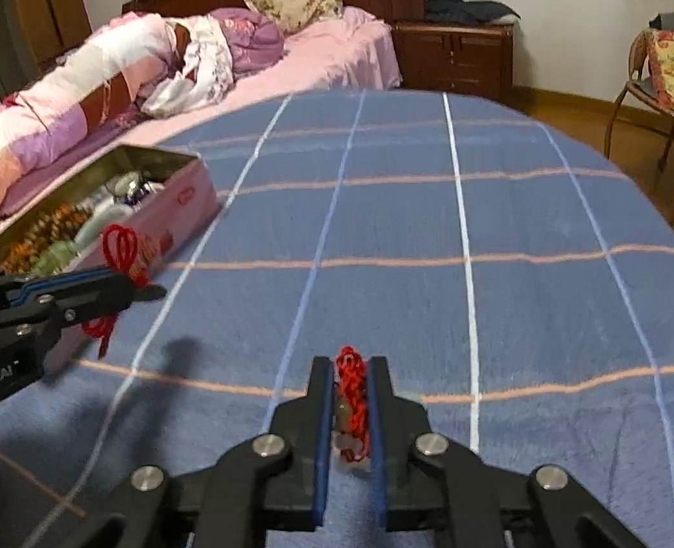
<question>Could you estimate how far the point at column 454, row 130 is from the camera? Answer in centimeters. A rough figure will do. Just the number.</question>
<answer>33</answer>
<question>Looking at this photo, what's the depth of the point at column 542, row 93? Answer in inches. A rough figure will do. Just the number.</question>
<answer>67</answer>
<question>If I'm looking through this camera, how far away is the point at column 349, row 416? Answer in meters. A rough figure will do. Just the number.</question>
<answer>0.10</answer>
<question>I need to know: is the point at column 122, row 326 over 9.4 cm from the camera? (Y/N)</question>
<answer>Y</answer>
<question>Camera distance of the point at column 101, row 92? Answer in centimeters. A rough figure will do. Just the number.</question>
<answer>84</answer>
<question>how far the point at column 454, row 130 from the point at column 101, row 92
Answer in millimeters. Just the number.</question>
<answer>970</answer>
